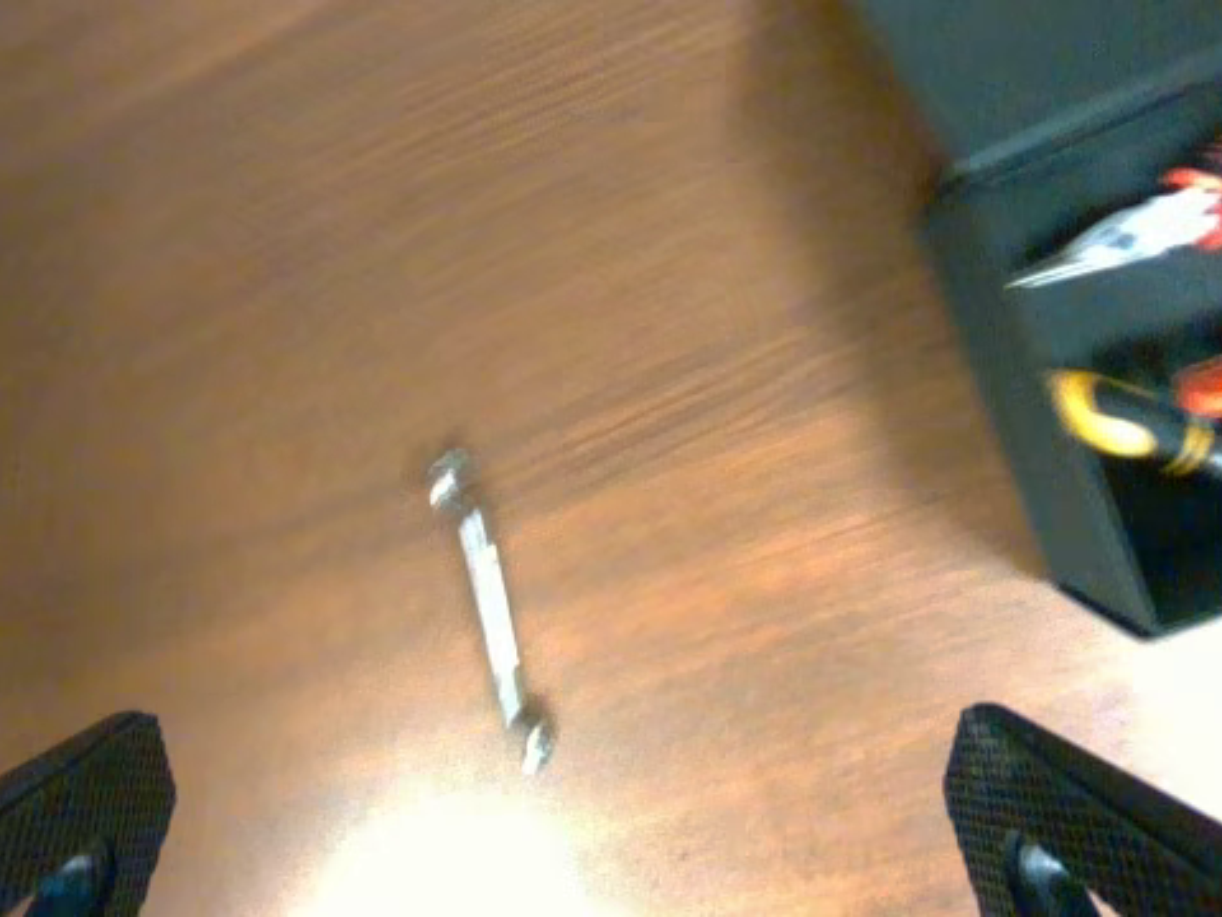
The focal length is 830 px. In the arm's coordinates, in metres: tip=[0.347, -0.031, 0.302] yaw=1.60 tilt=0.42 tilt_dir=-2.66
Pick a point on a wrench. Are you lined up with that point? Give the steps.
Wrench: at (451, 482)
Going straight down, the gripper lands at: (686, 480)
Gap right in the picture ≈ -0.119 m
Gap up in the picture ≈ -0.005 m
Picture right, in the arm's axes = (cos(yaw), sin(yaw)) = (cos(1.60), sin(1.60)) = (-0.029, 1.000)
Picture up, in the arm's axes = (-sin(yaw), cos(yaw)) = (-1.000, -0.029)
Move = gap right * picture right + gap up * picture up = -0.119 * (-0.029, 1.000) + (-0.005) * (-1.000, -0.029) = (0.008, -0.119) m
Target = tip + move = (0.347, -0.031) + (0.008, -0.119) = (0.355, -0.150) m
Distance to move = sqrt(0.008^2 + (-0.119)^2) = 0.119 m
Lined up (within 0.02 m)? 0.119 >= 0.02, so no
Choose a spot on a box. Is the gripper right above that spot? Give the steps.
Box: at (1075, 92)
Going straight down, the gripper lands at: (686, 480)
Gap right in the picture ≈ 0.135 m
Gap up in the picture ≈ 0.147 m
Picture right, in the arm's axes = (cos(yaw), sin(yaw)) = (cos(1.60), sin(1.60)) = (-0.029, 1.000)
Picture up, in the arm's axes = (-sin(yaw), cos(yaw)) = (-1.000, -0.029)
Move = gap right * picture right + gap up * picture up = 0.135 * (-0.029, 1.000) + 0.147 * (-1.000, -0.029) = (-0.151, 0.131) m
Target = tip + move = (0.347, -0.031) + (-0.151, 0.131) = (0.196, 0.100) m
Distance to move = sqrt((-0.151)^2 + 0.131^2) = 0.200 m
Lined up (within 0.02 m)? 0.200 >= 0.02, so no
